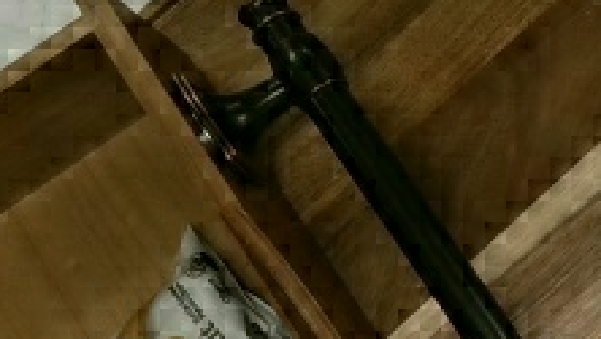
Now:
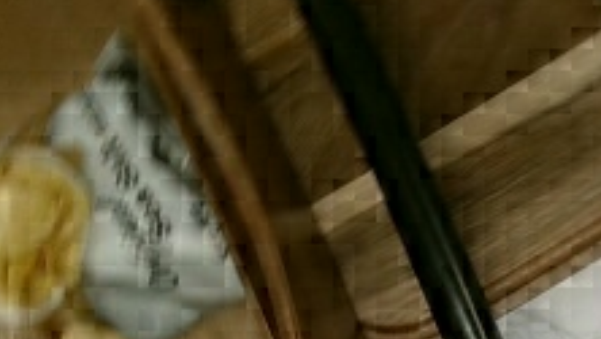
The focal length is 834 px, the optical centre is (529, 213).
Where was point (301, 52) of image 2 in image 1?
[350, 204]
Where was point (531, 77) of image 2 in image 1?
[555, 186]
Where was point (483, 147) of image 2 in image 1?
[525, 257]
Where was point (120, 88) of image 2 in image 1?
[205, 276]
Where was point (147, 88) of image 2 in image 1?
[227, 270]
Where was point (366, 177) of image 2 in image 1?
[428, 305]
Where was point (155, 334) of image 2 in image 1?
out of view
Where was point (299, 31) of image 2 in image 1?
[345, 185]
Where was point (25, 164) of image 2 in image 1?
out of view
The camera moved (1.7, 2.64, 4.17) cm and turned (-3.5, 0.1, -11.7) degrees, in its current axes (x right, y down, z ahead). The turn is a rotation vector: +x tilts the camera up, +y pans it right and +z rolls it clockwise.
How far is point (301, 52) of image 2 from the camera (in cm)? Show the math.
Match in image 1: (350, 204)
Lens distortion: small
With the camera's turn undone = (350, 204) rotated by (3.5, -0.1, 11.7) degrees = (359, 117)
Shift in y = 117 - 52 = 65 px
Pixels from centre = 117 - 213 = -96 px
Depth = (focal length * move down - pixels from centre * move ahead) / shift = (834 * 2.64 - (-96) * 4.17) / 65 = (2201.76 - (-400.32)) / 65 = 2602.08 / 65 = 40.0 cm
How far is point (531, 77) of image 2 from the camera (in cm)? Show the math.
Match in image 1: (555, 186)
Lens distortion: small
With the camera's turn undone = (555, 186) rotated by (3.5, -0.1, 11.7) degrees = (564, 141)
Shift in y = 141 - 77 = 64 px
Pixels from centre = 141 - 213 = -72 px
Depth = (focal length * move down - pixels from centre * move ahead) / shift = (834 * 2.64 - (-72) * 4.17) / 64 = (2201.76 - (-300.24)) / 64 = 2502 / 64 = 39.1 cm
